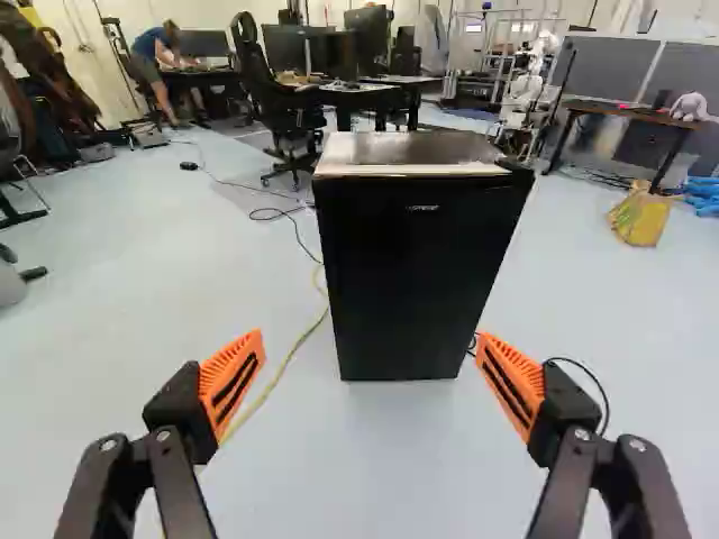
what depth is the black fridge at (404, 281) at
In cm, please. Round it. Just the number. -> 72
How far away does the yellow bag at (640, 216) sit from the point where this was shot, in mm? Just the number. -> 1719
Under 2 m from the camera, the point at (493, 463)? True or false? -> true
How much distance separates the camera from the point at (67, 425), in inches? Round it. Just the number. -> 36
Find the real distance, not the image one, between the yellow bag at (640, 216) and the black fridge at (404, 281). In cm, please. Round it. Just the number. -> 200
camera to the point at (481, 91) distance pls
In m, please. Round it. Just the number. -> 4.84
